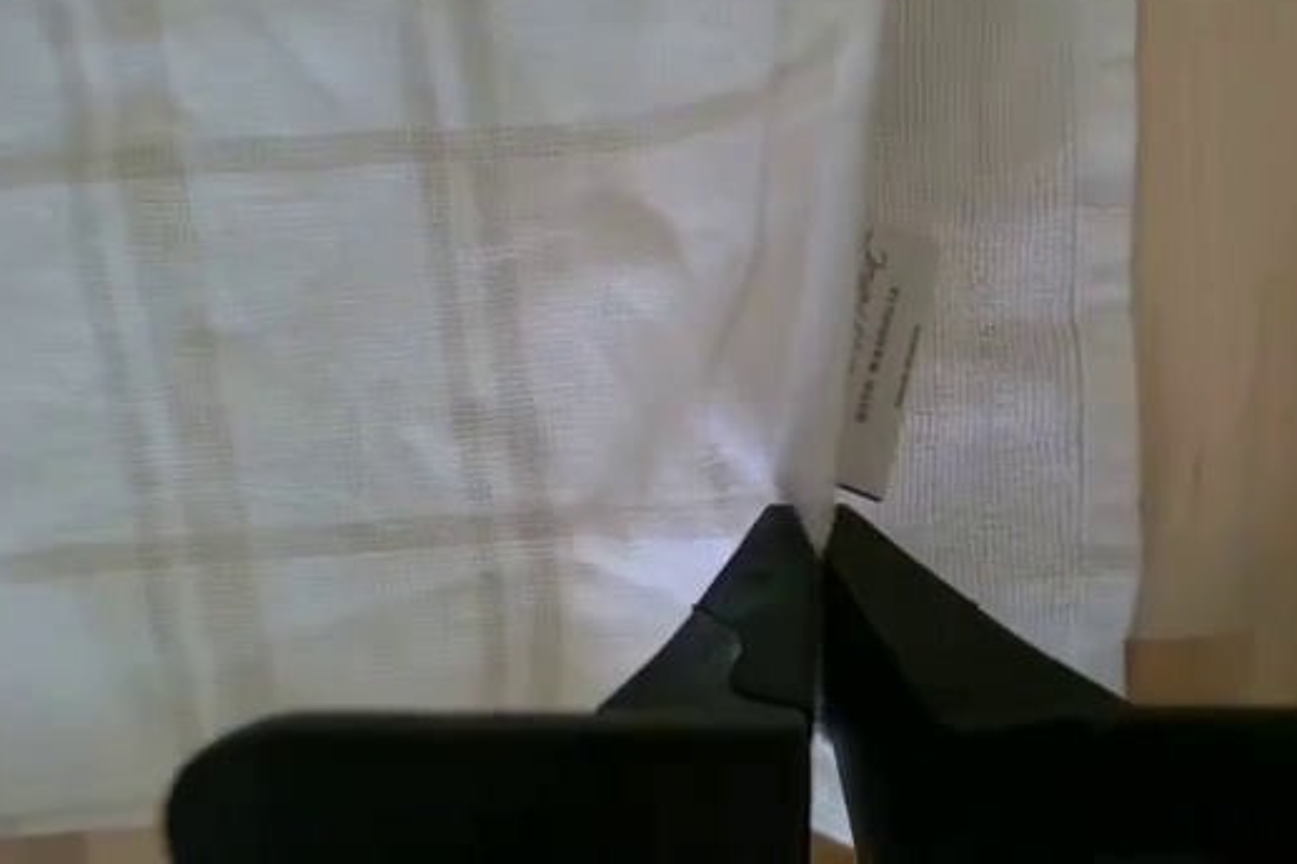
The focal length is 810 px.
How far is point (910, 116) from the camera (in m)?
0.168
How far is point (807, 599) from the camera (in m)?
0.076
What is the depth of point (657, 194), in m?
0.168
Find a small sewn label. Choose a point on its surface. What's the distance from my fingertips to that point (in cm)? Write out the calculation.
Where the fingertips would meet: pixel (806, 551), depth ≈ 10.9 cm
Small sewn label: pixel (880, 361), depth ≈ 17.3 cm
Forward = object depth − fingertip depth = 17.3 − 10.9 = 6.4 cm
Right of the fingertips ≈ 2.2 cm
Down from the fingertips ≈ -2.9 cm
Distance = √(forward² + right² + down²) = √(6.4² + 2.2² + (-2.9)²) = 7.4 cm
